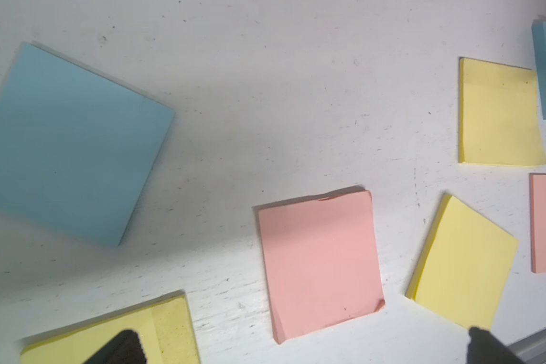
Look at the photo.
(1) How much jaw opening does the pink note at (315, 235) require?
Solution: 8cm.
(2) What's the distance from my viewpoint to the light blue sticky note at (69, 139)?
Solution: 17cm.
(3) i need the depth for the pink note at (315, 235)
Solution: 21cm.
